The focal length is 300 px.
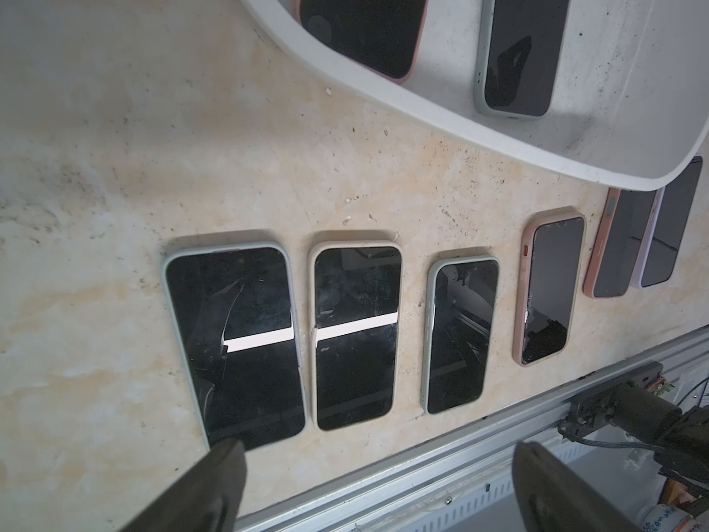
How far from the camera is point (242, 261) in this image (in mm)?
191

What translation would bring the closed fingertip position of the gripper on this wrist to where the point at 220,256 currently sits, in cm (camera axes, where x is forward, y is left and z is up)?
(9.4, 8.6, 5.9)

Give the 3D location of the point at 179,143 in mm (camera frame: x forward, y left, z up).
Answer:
(174, 97, 64)

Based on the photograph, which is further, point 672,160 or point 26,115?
point 672,160

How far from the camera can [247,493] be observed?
242 mm

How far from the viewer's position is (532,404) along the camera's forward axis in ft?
1.157

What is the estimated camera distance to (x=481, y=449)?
1.091ft

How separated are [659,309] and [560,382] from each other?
0.651 feet

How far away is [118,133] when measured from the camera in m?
0.164

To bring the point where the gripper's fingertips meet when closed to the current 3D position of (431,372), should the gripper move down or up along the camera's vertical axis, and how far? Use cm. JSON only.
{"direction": "down", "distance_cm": 4.0}

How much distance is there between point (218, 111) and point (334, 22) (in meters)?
0.080

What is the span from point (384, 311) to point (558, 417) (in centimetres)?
32.0

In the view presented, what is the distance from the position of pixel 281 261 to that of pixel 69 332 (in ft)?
0.406

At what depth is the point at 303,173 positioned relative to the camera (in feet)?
0.656

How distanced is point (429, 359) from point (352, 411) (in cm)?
8.1

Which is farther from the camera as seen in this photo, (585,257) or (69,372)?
(585,257)

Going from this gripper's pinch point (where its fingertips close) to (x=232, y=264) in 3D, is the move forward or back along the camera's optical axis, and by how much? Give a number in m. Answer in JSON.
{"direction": "forward", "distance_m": 0.097}

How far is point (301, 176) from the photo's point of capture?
200 millimetres

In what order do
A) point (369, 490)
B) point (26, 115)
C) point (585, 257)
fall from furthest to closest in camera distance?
point (585, 257) > point (369, 490) > point (26, 115)

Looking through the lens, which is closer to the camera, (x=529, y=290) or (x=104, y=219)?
(x=104, y=219)

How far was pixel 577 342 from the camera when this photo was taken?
0.354 metres

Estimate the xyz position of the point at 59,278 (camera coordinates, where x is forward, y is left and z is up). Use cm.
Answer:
(17.0, 16.1, -0.7)

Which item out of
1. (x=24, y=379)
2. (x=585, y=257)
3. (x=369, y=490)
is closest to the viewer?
(x=24, y=379)

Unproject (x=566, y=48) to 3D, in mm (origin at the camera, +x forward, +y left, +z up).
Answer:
(243, -174, 167)

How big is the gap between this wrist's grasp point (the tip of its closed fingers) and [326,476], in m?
0.218

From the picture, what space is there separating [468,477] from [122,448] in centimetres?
33.8

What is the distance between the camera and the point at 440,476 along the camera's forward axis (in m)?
0.317
